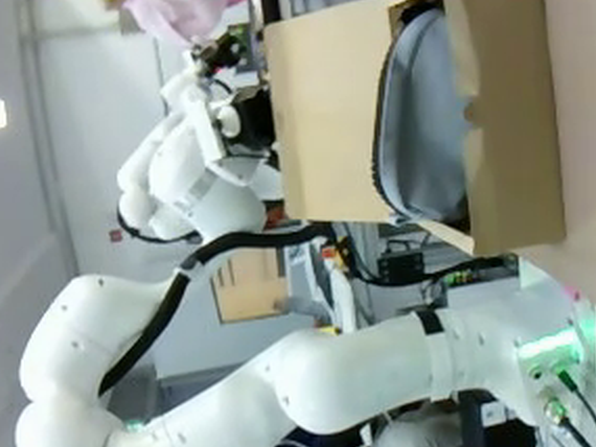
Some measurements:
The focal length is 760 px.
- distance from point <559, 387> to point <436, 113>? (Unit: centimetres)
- 42.6 cm
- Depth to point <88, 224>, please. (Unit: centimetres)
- 524.7 cm
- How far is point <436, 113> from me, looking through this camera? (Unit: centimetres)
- 68.6 cm
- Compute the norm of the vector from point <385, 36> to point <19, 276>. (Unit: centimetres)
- 382.1 cm
